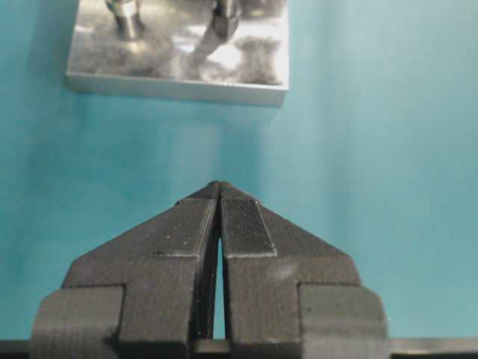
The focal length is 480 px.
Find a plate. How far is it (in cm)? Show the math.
Position in the image: (179, 71)
Edges: (70, 52), (288, 52)
Apparent span = 288 - 70 = 218 px
Physical span ≈ 14.9 cm
Distance = focal length * physical span / apparent span = 480 * 14.9 / 218 = 32.8 cm
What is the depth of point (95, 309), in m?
0.075
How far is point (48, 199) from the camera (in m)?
0.302
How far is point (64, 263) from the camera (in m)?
0.288
